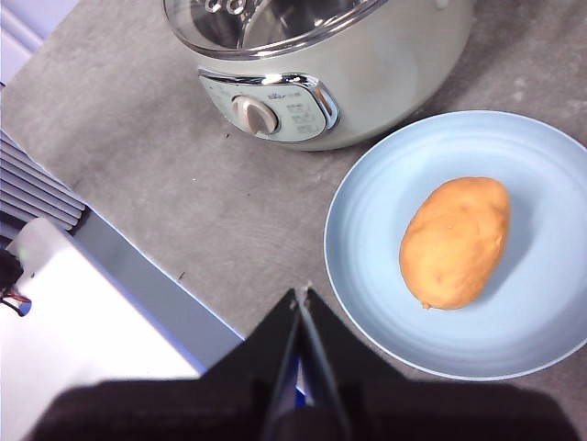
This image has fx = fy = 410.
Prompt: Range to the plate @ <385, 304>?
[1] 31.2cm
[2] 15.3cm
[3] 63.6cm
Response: 1

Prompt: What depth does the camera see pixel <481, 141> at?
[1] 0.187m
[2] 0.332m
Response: 2

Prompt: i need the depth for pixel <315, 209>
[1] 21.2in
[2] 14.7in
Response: 2

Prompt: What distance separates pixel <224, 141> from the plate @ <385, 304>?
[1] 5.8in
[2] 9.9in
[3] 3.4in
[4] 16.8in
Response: 2

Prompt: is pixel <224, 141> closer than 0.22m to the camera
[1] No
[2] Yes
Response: 1

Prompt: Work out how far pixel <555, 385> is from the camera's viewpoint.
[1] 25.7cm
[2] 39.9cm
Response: 1

